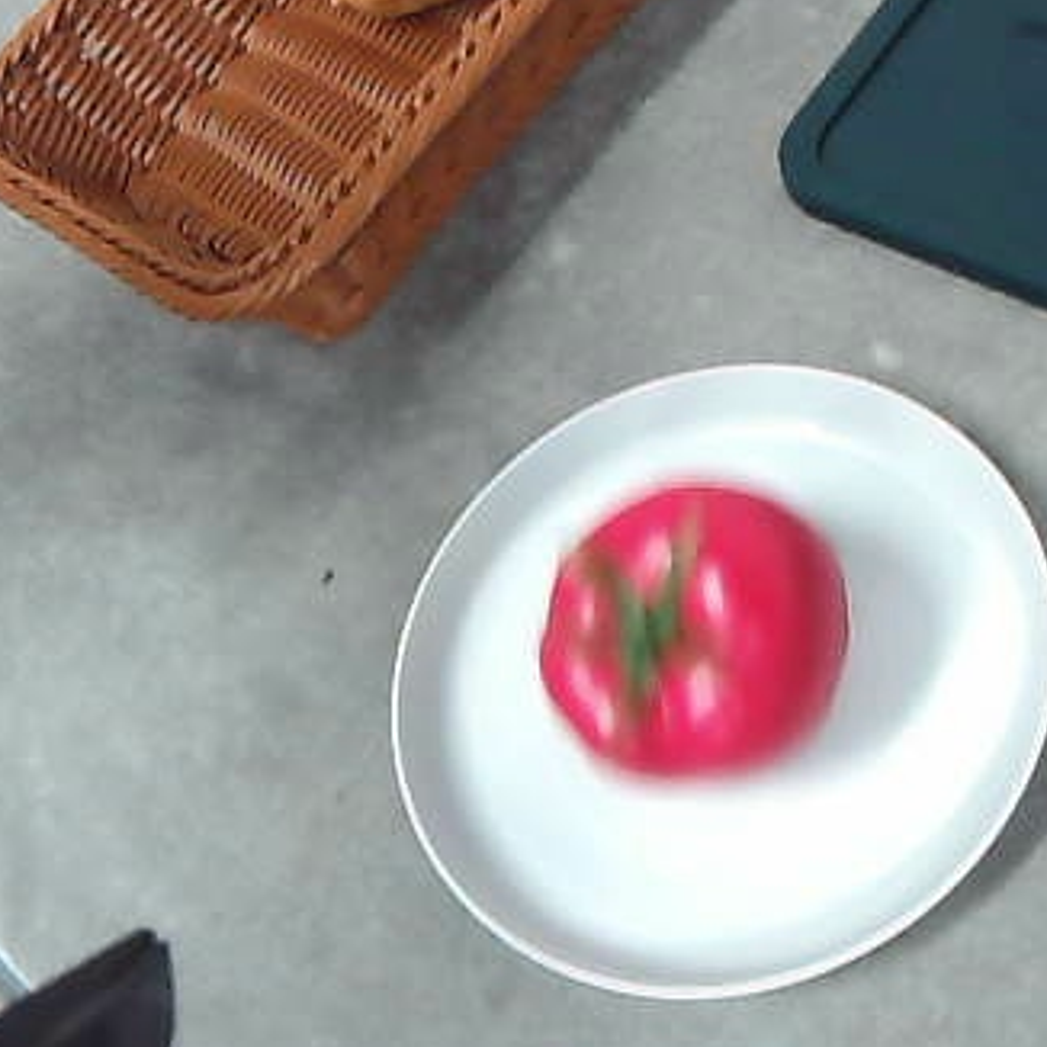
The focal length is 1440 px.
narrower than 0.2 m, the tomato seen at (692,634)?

Yes.

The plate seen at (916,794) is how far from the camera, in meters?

It's about 0.372 m away.

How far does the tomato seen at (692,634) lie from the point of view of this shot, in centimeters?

That's 34.6 cm.

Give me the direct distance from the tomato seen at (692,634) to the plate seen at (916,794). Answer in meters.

Just about 0.077 m.

